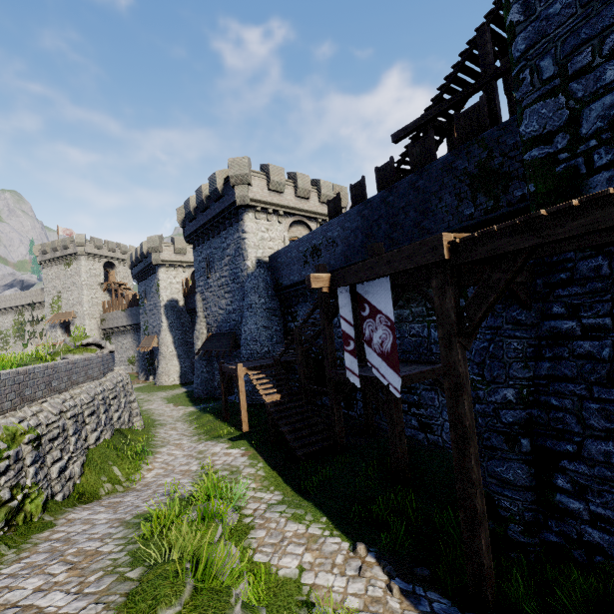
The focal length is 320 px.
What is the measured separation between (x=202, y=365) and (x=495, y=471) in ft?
82.2

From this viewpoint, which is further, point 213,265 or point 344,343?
point 213,265

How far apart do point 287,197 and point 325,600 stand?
23.3 metres

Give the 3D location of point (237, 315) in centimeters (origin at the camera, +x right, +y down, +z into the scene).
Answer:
(-520, 66, 2384)

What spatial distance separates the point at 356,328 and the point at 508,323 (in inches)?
279

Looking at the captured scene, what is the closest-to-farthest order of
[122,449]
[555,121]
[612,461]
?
[612,461]
[555,121]
[122,449]

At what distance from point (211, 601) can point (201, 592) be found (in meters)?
0.32

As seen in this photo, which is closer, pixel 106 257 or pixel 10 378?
pixel 10 378

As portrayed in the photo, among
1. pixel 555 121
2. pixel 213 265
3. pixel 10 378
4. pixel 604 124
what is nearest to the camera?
pixel 604 124

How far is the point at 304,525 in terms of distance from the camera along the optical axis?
7.44 meters

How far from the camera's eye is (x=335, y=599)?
5.38 meters

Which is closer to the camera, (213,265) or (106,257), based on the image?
(213,265)

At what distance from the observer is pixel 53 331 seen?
5520cm

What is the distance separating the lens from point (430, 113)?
12501 mm

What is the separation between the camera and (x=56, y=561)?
521 centimetres

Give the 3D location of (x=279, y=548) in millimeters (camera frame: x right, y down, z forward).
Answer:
(-587, 5096, 6741)

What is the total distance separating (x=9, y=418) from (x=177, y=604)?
708 cm

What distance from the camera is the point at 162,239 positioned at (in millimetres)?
37555

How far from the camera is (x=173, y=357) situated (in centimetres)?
3675

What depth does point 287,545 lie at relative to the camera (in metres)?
6.79

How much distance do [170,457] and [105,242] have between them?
56.7m

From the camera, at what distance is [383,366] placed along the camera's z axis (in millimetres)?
7421

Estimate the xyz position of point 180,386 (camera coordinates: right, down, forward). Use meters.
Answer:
(-13.51, 8.50, 34.16)
